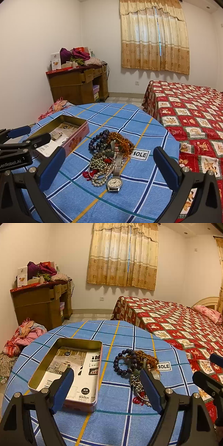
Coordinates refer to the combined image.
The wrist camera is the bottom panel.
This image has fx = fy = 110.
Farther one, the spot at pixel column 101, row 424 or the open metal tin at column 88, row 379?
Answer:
The open metal tin at column 88, row 379
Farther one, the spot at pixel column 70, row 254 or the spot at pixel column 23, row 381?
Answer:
The spot at pixel column 70, row 254
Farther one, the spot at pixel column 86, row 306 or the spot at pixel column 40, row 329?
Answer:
The spot at pixel column 86, row 306
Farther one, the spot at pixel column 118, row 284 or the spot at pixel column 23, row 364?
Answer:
The spot at pixel column 118, row 284
